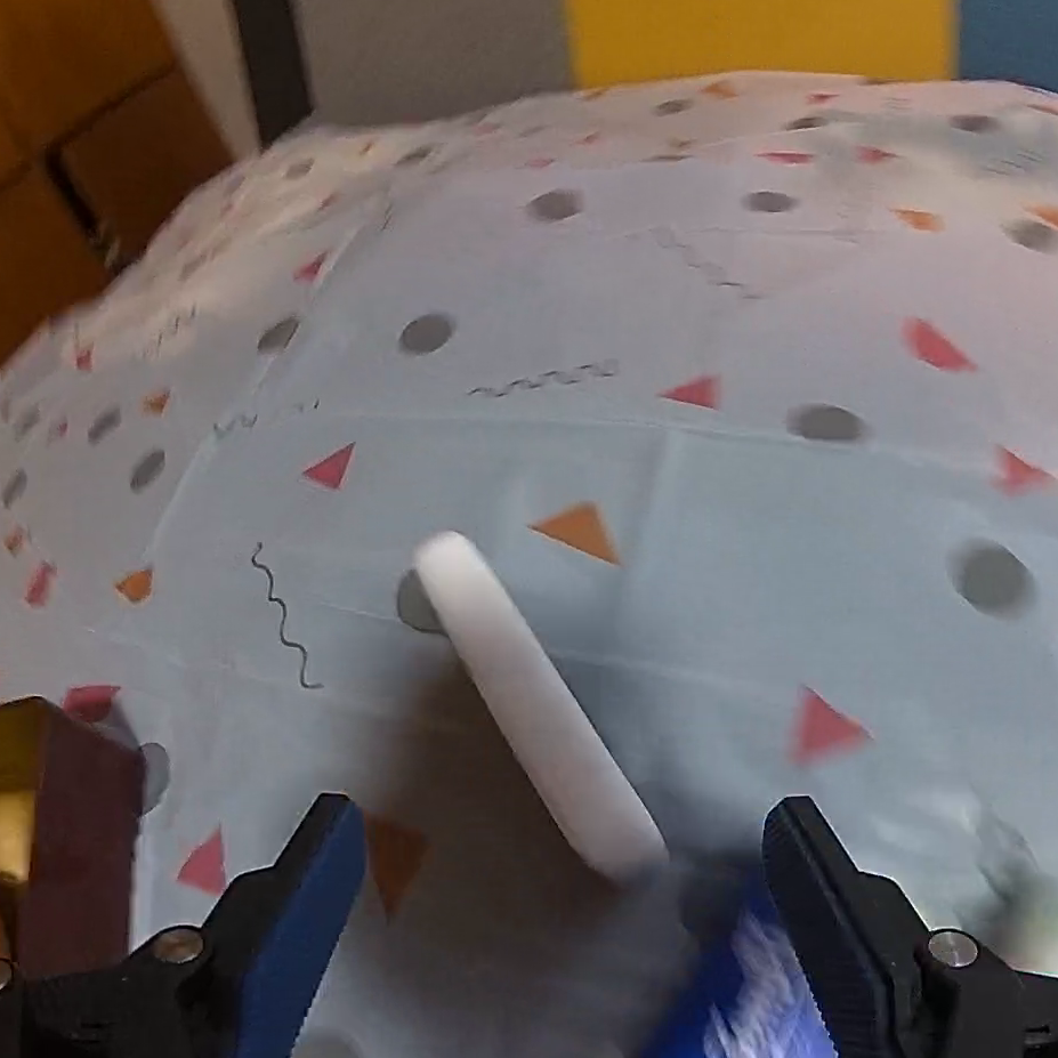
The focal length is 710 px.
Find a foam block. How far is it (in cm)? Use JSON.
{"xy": [534, 712], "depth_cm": 16.5}
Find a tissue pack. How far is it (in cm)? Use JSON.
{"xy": [740, 1055], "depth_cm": 14.4}
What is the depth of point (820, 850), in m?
0.095
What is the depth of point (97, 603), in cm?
30.1
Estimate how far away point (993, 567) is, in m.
0.219
